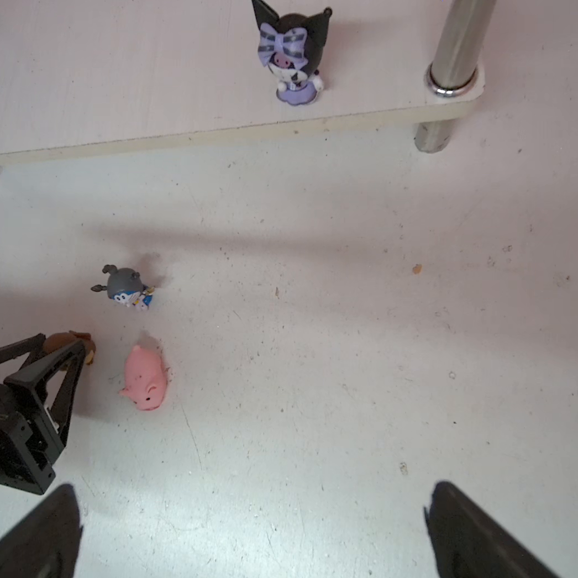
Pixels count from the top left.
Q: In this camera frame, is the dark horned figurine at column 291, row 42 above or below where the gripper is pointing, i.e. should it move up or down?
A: up
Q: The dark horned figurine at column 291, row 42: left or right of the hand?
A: right
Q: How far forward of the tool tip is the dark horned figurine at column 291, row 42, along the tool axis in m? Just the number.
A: 0.197
